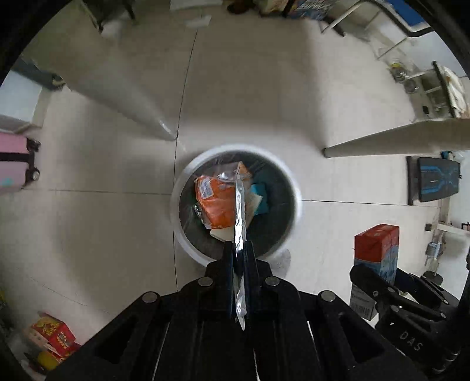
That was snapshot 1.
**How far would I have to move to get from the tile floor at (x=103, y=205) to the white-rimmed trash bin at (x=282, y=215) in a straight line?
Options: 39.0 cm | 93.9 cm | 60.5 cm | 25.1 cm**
60.5 cm

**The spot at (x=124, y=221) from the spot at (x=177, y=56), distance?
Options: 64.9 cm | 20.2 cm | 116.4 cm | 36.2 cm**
64.9 cm

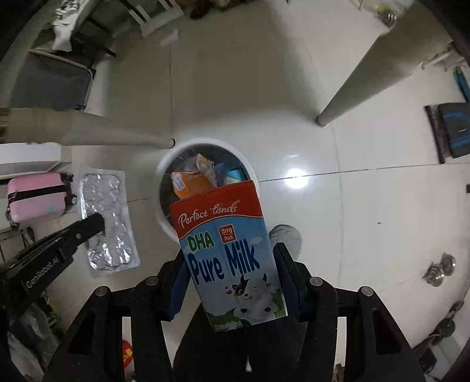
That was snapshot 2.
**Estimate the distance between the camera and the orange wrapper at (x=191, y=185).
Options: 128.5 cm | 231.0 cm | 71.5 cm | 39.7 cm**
39.7 cm

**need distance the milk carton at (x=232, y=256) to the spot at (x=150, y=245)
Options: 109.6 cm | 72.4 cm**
72.4 cm

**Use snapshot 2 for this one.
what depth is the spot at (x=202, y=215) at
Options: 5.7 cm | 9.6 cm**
9.6 cm

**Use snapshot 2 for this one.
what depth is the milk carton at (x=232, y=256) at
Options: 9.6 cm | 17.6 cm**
9.6 cm

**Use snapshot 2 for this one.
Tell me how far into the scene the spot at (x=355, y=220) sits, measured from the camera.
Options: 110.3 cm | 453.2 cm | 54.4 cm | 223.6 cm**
54.4 cm

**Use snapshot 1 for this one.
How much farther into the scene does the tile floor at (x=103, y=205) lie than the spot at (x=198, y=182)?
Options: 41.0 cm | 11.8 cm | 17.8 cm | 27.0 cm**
17.8 cm

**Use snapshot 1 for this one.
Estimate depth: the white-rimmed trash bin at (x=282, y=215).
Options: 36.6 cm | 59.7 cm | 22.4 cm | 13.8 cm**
36.6 cm

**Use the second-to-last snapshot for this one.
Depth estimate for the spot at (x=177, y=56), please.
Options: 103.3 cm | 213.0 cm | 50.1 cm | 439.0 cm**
50.1 cm

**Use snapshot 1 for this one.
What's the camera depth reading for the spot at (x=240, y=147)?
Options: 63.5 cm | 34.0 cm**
34.0 cm

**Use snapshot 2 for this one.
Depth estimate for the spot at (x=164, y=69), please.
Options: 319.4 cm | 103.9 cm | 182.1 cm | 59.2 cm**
59.2 cm

